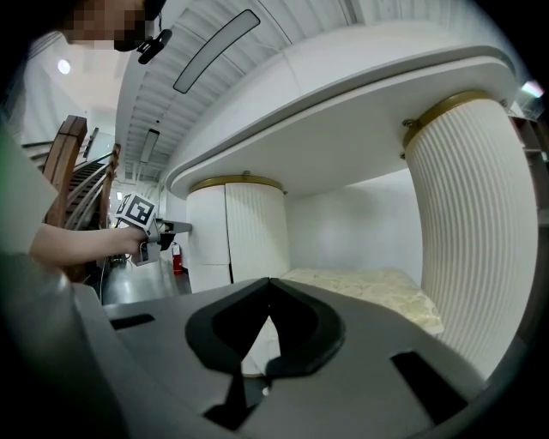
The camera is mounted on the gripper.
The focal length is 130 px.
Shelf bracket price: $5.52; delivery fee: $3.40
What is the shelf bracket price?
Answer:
The shelf bracket price is $5.52.
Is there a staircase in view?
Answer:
Yes, there is a staircase on the left side.
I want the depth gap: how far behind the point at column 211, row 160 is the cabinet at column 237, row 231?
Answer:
The distance from the camera to the cabinet at column 237, row 231 minus the distance to the point at column 211, row 160 comes out to 0.071m.
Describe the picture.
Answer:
A wide-angle gripper view shows a white unit with rounded, ribbed ends and gold trim, while a person on the left holds a device with a black-and-white marker in a bright room.
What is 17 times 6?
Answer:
It is 102.
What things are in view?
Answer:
In view are a black gripper, ribbed white columns with gold trim, a cream patterned surface, a person holding a device with a black-and-white marker, a staircase and ceiling lights.
